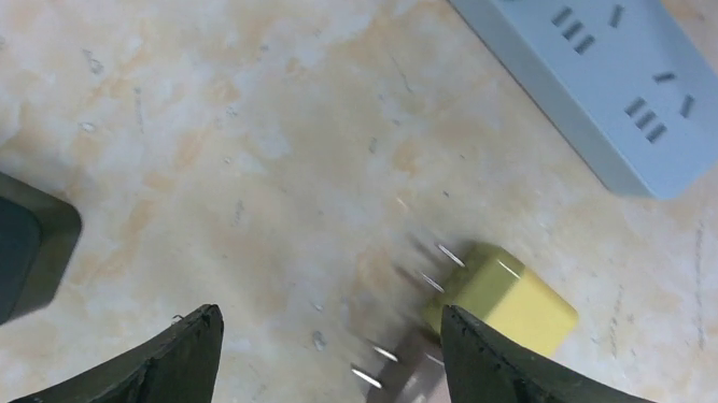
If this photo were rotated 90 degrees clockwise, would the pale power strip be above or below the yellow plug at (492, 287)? below
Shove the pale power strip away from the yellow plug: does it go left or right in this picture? right
